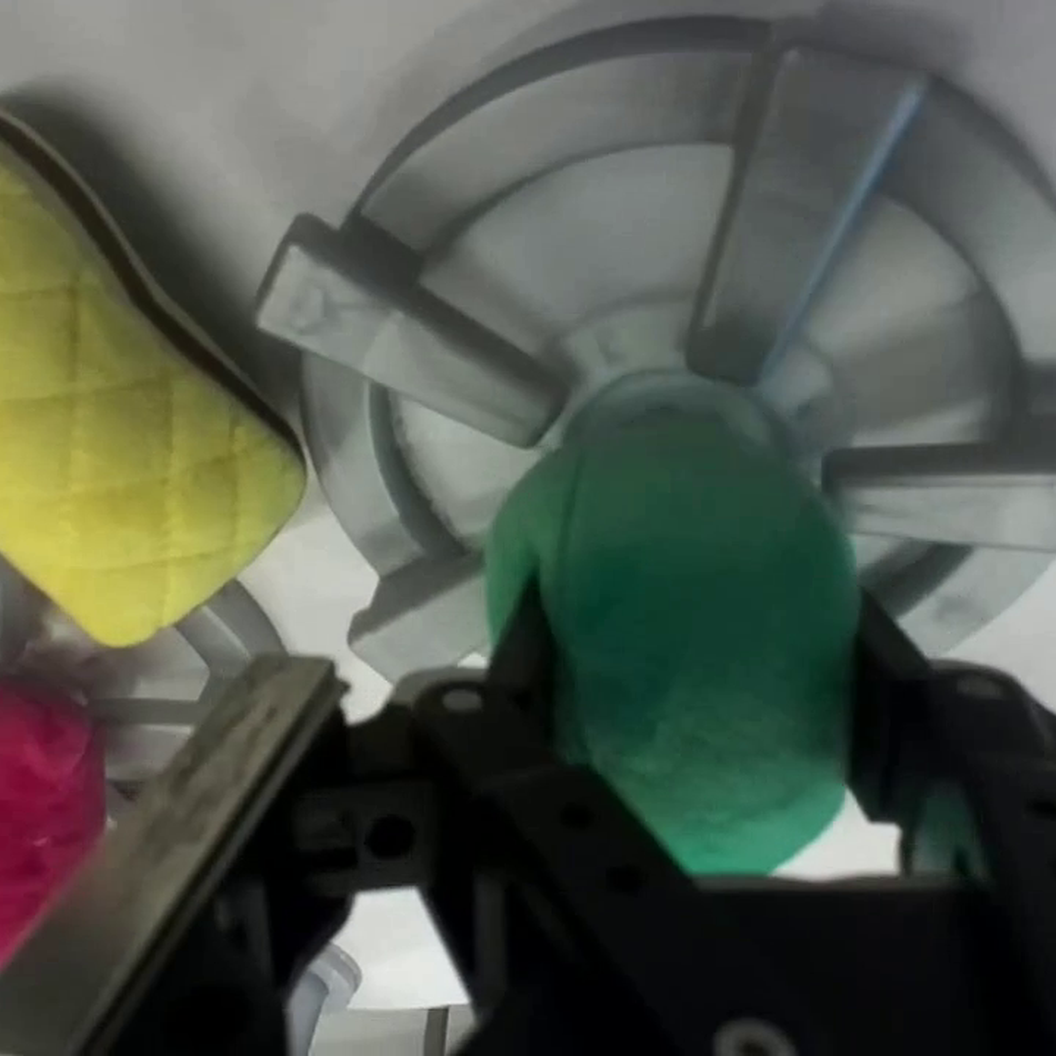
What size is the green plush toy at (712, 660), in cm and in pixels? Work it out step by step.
Physical span ≈ 6.5 cm
Edge pixels: (587, 435), (811, 839)
Span in the image = √((811 - 587)² + (839 - 435)²) = 462 px
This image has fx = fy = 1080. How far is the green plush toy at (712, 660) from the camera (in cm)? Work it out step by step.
Depth = focal length · physical span / span in the image = 1080 · 6.5 / 462 = 15.2 cm
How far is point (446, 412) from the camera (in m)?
0.176
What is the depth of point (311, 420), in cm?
19.8
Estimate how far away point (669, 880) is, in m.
0.088
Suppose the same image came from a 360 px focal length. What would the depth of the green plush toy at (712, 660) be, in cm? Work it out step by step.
Depth = focal length · physical span / span in the image = 360 · 6.5 / 462 = 5.1 cm
